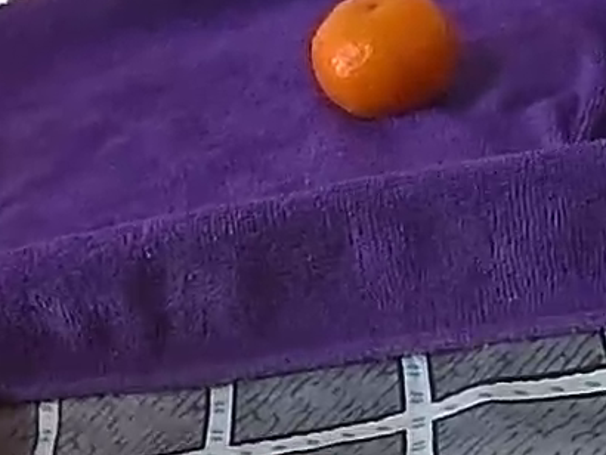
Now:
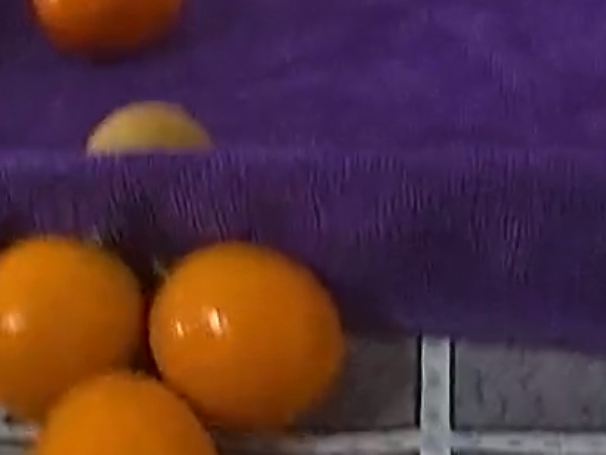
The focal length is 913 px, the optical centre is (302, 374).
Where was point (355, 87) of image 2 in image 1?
[53, 206]
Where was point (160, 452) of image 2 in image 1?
out of view
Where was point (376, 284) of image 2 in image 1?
out of view
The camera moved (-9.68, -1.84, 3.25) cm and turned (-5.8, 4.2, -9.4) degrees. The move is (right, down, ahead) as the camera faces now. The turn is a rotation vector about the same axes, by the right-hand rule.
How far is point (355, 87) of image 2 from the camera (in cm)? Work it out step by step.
Same point in image 1: (53, 206)
Lens distortion: too large to triangulate
Depth ~ 22.2 cm
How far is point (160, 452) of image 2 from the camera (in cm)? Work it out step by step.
Same point in image 1: out of view, so can't triangulate
Depth ~ 13.1 cm
